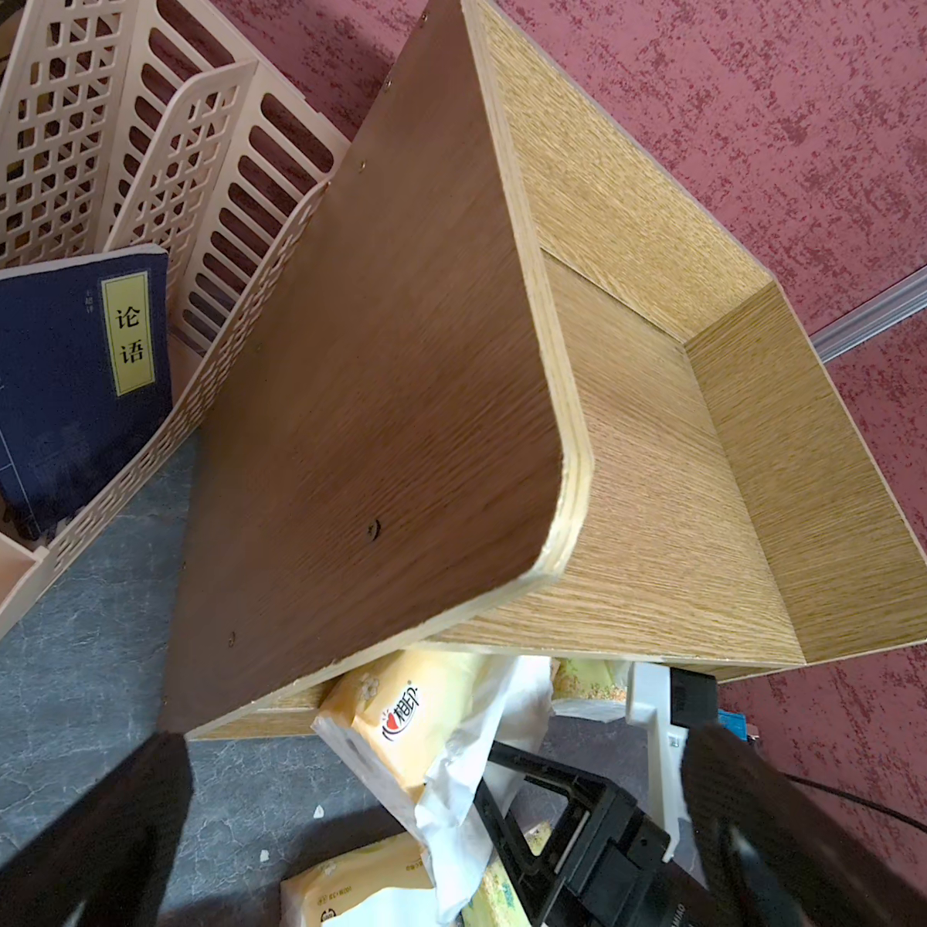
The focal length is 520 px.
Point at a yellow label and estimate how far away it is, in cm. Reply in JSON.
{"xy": [127, 291], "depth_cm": 34.7}
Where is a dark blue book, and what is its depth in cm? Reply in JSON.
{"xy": [49, 336], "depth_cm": 32.2}
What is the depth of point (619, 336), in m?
0.372
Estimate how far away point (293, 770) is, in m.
0.425
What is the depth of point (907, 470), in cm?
69.0
